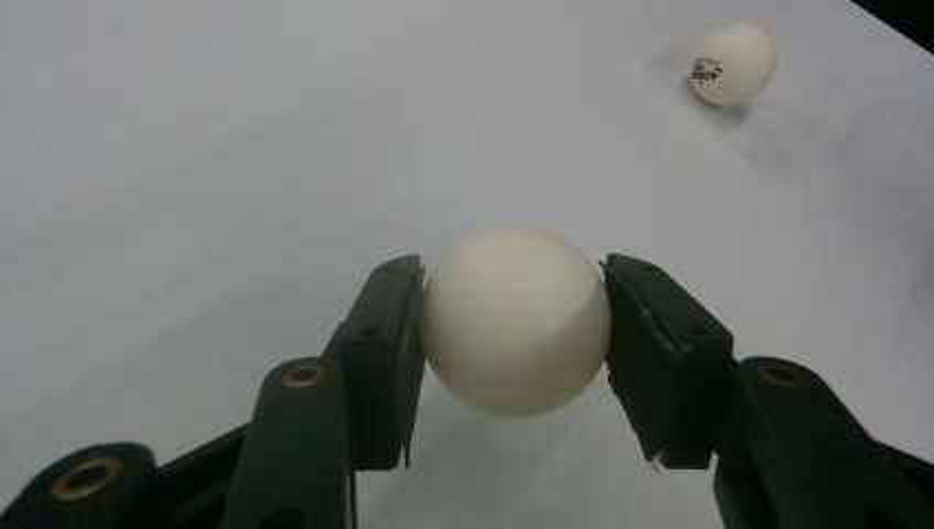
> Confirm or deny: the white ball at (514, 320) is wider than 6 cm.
No
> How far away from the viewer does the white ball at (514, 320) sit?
83 mm
